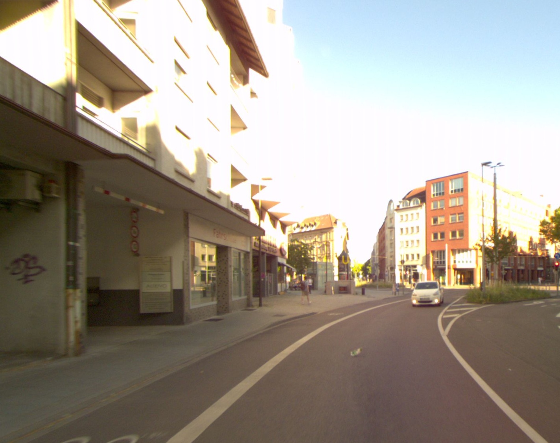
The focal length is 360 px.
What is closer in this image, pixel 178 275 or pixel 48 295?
pixel 48 295

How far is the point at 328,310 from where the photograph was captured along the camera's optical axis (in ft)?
64.8

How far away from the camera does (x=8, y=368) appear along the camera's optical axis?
731cm

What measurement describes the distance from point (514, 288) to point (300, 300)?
1747 cm

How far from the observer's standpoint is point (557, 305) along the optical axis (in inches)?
701

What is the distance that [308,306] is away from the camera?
71.4ft

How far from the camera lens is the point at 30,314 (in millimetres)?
7858

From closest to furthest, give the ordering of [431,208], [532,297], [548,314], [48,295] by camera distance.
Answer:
1. [48,295]
2. [548,314]
3. [532,297]
4. [431,208]

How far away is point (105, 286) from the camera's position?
1308 cm

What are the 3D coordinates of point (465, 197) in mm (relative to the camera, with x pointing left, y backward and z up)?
(-36062, -64682, 5210)

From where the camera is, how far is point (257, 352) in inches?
346

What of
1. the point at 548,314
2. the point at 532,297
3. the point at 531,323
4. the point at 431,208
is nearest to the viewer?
the point at 531,323

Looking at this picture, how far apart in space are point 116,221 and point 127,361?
6272mm

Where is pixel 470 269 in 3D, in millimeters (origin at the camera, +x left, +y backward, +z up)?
(-38681, -65684, -9167)

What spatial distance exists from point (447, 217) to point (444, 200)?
3804 mm

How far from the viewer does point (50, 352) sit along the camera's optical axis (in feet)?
25.2

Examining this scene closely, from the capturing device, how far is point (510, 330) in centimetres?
974

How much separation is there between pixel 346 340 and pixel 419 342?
2078 millimetres

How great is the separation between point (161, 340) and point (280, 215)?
72.9 feet

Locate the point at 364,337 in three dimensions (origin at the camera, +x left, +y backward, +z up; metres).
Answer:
(-2.48, -9.90, -3.35)

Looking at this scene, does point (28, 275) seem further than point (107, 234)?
No

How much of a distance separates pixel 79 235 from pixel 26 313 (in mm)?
1705
